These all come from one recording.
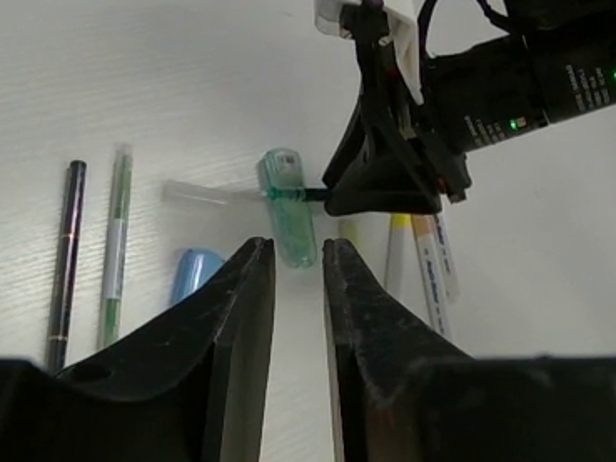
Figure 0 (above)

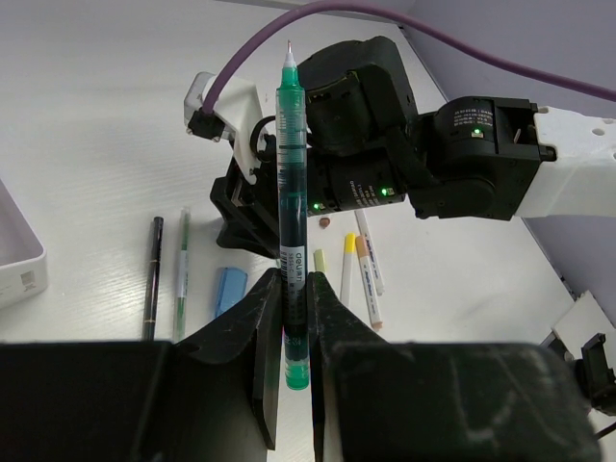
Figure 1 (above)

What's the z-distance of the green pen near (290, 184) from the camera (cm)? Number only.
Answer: 12.5
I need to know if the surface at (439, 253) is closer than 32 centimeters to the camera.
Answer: no
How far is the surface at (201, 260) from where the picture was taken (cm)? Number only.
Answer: 38.5
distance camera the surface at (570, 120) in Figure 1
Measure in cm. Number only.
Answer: 24.5
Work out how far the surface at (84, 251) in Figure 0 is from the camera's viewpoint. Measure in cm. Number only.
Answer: 37.7
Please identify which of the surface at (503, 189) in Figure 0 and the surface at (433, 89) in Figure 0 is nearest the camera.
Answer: surface at (433, 89) in Figure 0
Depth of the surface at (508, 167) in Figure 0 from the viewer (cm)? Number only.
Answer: 57.5
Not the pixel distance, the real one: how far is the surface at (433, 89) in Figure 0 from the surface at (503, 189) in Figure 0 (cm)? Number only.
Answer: 24.1
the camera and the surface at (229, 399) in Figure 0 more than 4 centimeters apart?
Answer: yes
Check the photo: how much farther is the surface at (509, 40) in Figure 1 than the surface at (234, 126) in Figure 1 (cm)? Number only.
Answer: 48.2
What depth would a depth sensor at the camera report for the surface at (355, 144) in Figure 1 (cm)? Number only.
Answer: 24.8
